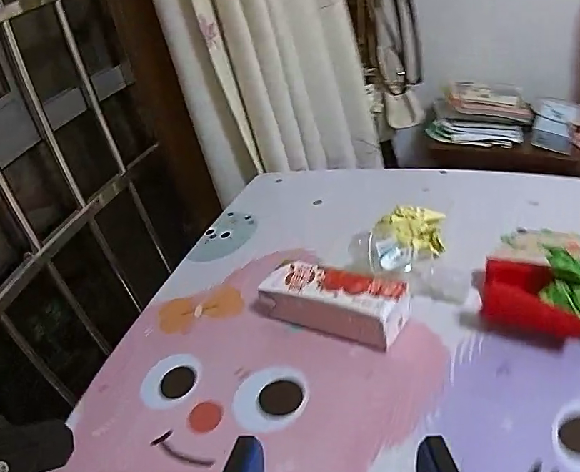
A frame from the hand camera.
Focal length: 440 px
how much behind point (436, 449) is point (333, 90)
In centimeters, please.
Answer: 79.5 cm.
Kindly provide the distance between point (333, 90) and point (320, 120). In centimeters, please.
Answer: 7.3 cm.
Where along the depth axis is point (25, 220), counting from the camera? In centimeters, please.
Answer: 59.8 cm.
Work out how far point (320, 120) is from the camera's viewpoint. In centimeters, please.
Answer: 89.1 cm.
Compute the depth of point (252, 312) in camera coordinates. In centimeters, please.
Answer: 45.5 cm.
